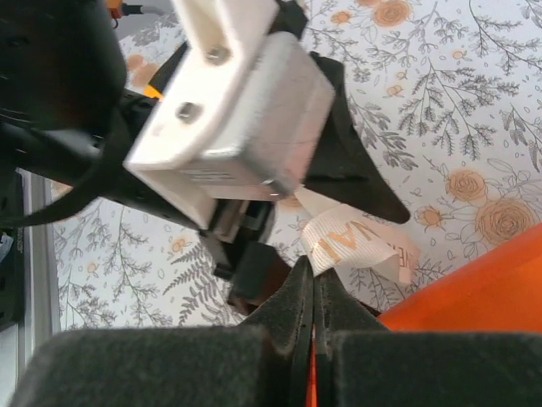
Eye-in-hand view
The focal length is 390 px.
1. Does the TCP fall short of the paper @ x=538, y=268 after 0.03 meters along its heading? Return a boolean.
false
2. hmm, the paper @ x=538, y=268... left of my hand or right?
right
